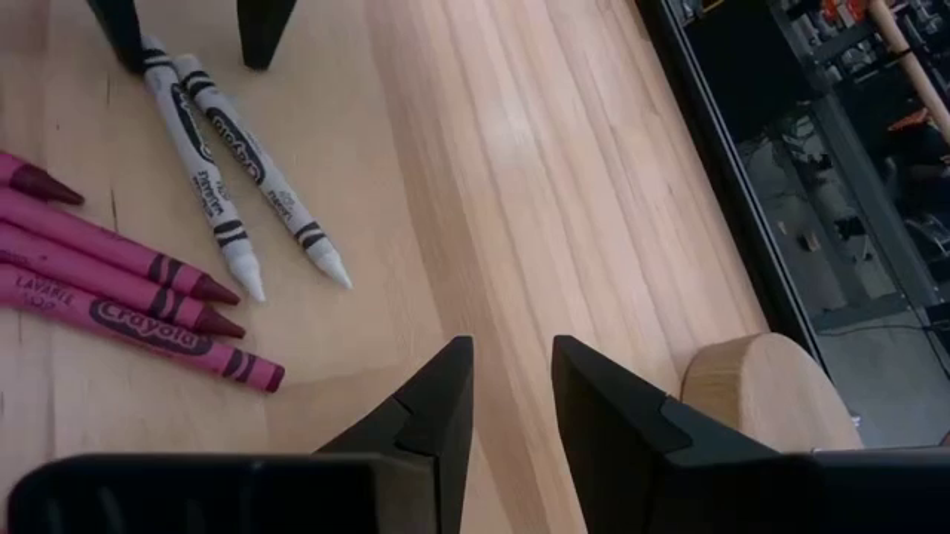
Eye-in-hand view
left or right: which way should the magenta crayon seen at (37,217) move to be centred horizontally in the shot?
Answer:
right
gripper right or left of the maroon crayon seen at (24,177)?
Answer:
right
